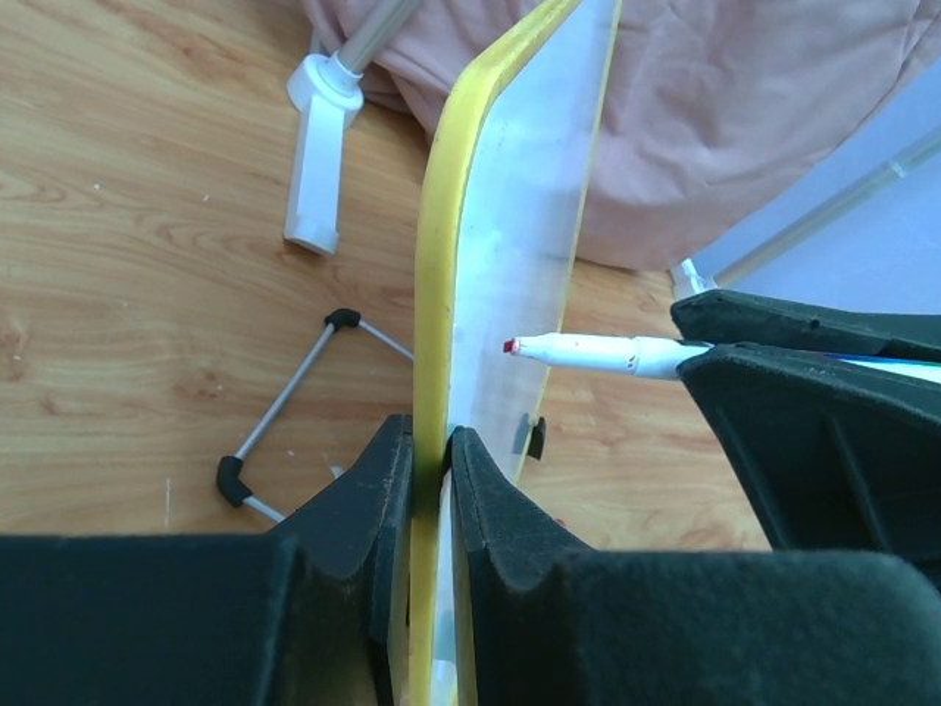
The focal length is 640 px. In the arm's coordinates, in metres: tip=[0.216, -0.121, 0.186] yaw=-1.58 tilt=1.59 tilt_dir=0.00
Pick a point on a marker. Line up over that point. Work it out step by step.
Marker: pixel (641, 356)
Spot straight below the gripper: (431, 438)
Gap right in the picture ≈ 0.031 m
Gap up in the picture ≈ 0.013 m
Picture right, in the arm's axes = (cos(yaw), sin(yaw)) = (cos(-1.58), sin(-1.58)) = (-0.009, -1.000)
Picture up, in the arm's axes = (-sin(yaw), cos(yaw)) = (1.000, -0.009)
Move = gap right × picture right + gap up × picture up = 0.031 × (-0.009, -1.000) + 0.013 × (1.000, -0.009) = (0.013, -0.031) m
New position = tip + move = (0.216, -0.121) + (0.013, -0.031) = (0.229, -0.152) m
Length of the move = √(0.013² + (-0.031)²) = 0.034 m
Already lined up (within 0.02 m)? 0.034 ≥ 0.02, so no
